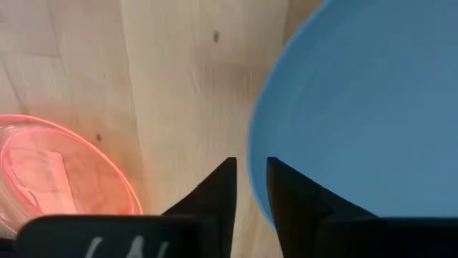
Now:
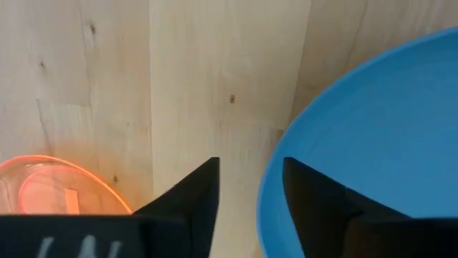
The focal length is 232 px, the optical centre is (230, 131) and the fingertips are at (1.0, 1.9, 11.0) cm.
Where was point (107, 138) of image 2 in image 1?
[84, 92]
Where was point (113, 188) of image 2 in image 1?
[98, 147]
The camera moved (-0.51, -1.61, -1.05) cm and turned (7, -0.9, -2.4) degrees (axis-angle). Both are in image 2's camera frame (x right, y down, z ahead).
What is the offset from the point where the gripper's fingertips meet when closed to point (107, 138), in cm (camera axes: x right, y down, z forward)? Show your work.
In image 1: (84, 92)
Lens distortion: small
Without the rotation = (84, 92) rotated by (-7, 0.9, 2.4) degrees = (92, 115)
Shift in y = 115 - 138 = -23 px
Pixels from centre = 115 - 131 = -16 px
Depth = (focal length · move down - pixels from centre · move ahead) / shift = (232 · (-1.61) - (-16) · (-1.05)) / (-23) = (-373.52 - 16.8) / (-23) = -390.32 / (-23) = 17.0 cm
Right of the camera = (x - centre x) · depth / focal length = (107 - 230) · 17.0 / 232 = -9.0 cm
Down from the camera = (y - centre y) · depth / focal length = (138 - 131) · 17.0 / 232 = 0.5 cm
Offset = (right, down, depth) - fingertips = (-9.0, 0.5, 17.0) - (1.0, 1.9, 11.0) = (-10.0, -1.4, 6.0) cm
If I closed now, would that point be between the fingertips? no
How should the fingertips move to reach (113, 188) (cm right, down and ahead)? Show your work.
In image 1: (98, 147)
Lens distortion: small
Without the rotation = (98, 147) rotated by (-7, 0.9, 2.4) degrees = (100, 170)
Shift in y = 170 - 188 = -18 px
Pixels from centre = 170 - 131 = 39 px
Depth = (focal length · move down - pixels from centre · move ahead) / shift = (232 · (-1.61) - 39 · (-1.05)) / (-18) = (-373.52 - (-40.95)) / (-18) = -332.57 / (-18) = 18.5 cm
Right of the camera = (x - centre x) · depth / focal length = (113 - 230) · 18.5 / 232 = -9.3 cm
Down from the camera = (y - centre y) · depth / focal length = (188 - 131) · 18.5 / 232 = 4.5 cm
Offset = (right, down, depth) - fingertips = (-9.3, 4.5, 18.5) - (1.0, 1.9, 11.0) = (-10.3, 2.6, 7.5) cm
If I closed now, would that point be between the fingertips? no
